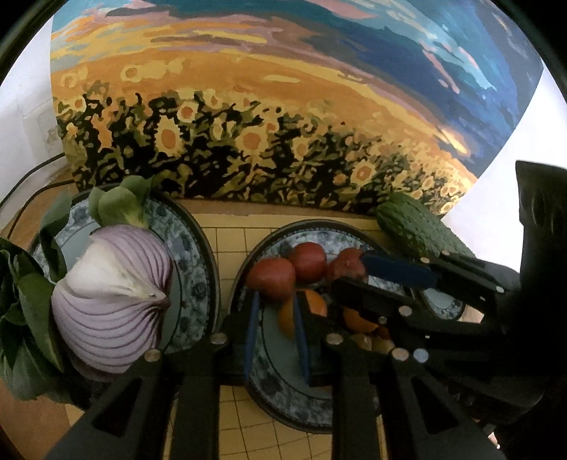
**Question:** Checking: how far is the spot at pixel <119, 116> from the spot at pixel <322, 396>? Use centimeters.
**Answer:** 24.8

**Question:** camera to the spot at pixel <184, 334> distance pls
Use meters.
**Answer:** 0.122

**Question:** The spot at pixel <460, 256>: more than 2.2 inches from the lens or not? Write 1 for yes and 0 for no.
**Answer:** 1

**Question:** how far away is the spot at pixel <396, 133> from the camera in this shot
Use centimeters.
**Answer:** 15.1

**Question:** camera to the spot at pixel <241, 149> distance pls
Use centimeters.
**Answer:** 15.4

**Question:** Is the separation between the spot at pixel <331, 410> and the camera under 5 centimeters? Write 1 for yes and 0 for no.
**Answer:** 0

